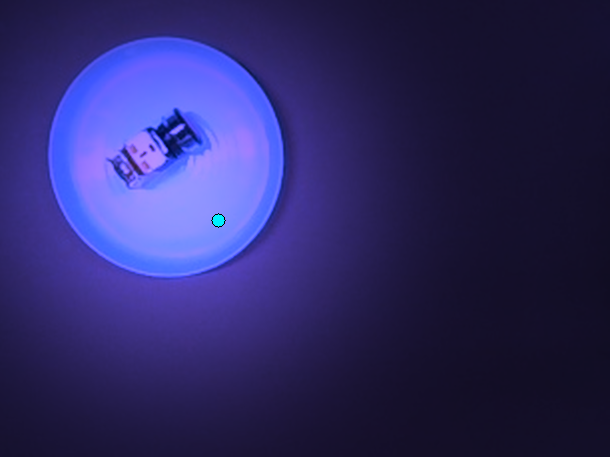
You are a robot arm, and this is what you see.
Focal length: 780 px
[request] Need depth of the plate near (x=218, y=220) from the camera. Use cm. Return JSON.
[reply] {"result_cm": 61.5}
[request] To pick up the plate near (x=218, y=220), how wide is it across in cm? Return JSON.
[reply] {"result_cm": 18.5}
